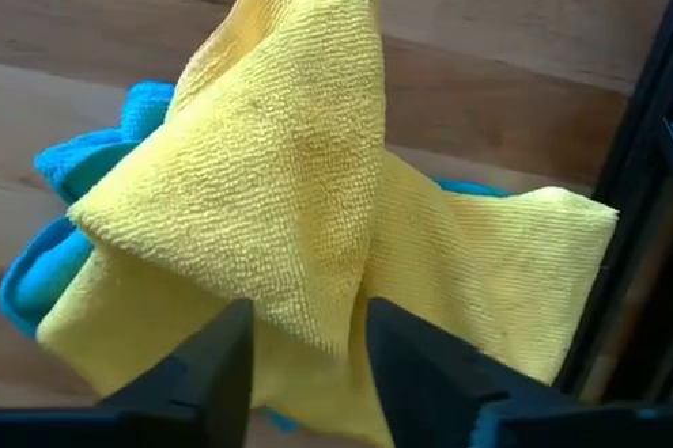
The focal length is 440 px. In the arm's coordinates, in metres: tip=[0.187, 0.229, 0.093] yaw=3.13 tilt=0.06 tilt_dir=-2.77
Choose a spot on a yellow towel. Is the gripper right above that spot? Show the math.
Yellow towel: pixel (261, 205)
Where the gripper would land: (301, 264)
Offset right in the picture ~ -0.013 m
Offset up in the picture ~ 0.019 m
Picture right, in the arm's axes = (cos(yaw), sin(yaw)) = (cos(3.13), sin(3.13)) = (-1.000, 0.012)
Picture up, in the arm's axes = (-sin(yaw), cos(yaw)) = (-0.012, -1.000)
Move = offset right * picture right + offset up * picture up = -0.013 * (-1.000, 0.012) + 0.019 * (-0.012, -1.000) = (0.013, -0.019) m
New position = tip + move = (0.187, 0.229) + (0.013, -0.019) = (0.200, 0.210) m
Length of the move = sqrt(0.013**2 + (-0.019)**2) = 0.023 m
Lined up (within 0.02 m)? 0.023 >= 0.02, so no
